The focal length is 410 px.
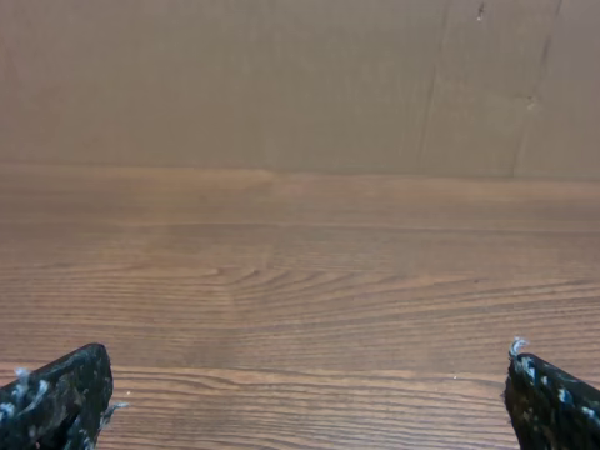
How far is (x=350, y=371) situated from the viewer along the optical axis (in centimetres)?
29.9

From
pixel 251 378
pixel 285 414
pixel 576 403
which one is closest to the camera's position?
pixel 576 403

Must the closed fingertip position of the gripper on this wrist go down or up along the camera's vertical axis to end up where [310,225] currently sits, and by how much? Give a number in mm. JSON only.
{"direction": "up", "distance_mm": 33}

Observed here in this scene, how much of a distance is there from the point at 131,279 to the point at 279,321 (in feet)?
0.499

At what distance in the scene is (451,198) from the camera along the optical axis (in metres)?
0.549

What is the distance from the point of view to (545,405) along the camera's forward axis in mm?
79

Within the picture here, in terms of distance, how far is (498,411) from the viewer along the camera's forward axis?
26.9cm

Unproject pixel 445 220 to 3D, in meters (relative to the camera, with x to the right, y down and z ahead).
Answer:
(0.179, -0.005, 0.493)

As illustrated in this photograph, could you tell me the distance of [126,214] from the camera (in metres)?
0.497

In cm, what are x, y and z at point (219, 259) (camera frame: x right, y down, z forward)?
(-8.2, 3.5, 41.8)

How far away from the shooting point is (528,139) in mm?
586

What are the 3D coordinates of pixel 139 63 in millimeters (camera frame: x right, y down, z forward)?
(-218, -220, 559)

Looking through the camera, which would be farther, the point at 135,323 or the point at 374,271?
the point at 374,271

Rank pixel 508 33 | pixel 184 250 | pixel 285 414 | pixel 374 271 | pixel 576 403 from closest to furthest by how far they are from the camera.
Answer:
pixel 576 403, pixel 285 414, pixel 374 271, pixel 184 250, pixel 508 33

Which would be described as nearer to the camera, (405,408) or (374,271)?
(405,408)

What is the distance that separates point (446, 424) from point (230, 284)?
21.6 cm

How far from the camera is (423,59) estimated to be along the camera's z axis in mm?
540

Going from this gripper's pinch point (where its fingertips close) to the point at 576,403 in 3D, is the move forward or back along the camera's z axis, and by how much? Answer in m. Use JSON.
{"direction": "back", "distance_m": 0.025}

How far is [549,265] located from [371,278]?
193 mm

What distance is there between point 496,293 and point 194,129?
1.493 feet

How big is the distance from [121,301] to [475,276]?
33.4 centimetres

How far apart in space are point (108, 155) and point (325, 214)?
1.169 feet

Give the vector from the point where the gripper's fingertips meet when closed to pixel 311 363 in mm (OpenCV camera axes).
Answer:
(6, 70, 210)

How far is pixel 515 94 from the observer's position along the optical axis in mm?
556

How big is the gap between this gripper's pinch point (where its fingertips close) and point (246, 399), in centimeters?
20.5

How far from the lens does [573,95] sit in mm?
553

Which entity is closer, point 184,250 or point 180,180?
point 184,250
